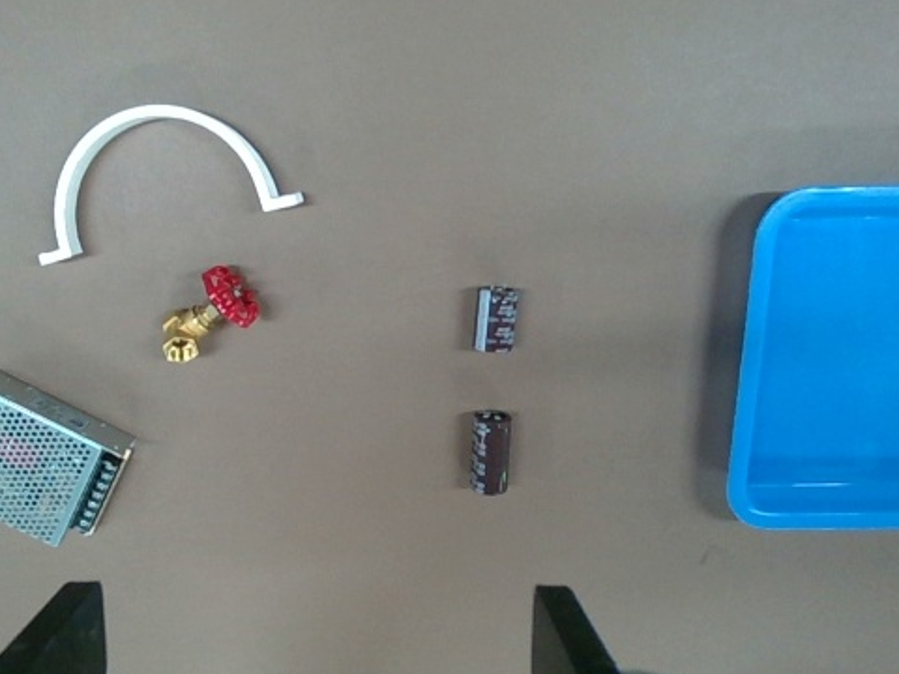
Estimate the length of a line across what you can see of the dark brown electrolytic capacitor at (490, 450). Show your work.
True span ≈ 6.7 cm
Edge pixels: (488, 495), (492, 411)
Span in pixels = √((492 − 488)² + (495 − 411)²) = 84 px
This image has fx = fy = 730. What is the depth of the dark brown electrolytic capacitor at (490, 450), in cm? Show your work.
Depth = focal length × true span ÷ span in pixels = 730 × 6.7 ÷ 84 = 58.2 cm
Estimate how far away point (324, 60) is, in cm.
52.1
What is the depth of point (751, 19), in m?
0.51
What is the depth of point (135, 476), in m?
0.60
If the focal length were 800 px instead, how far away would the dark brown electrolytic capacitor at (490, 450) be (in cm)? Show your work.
Depth = focal length × true span ÷ span in pixels = 800 × 6.7 ÷ 84 = 63.8 cm
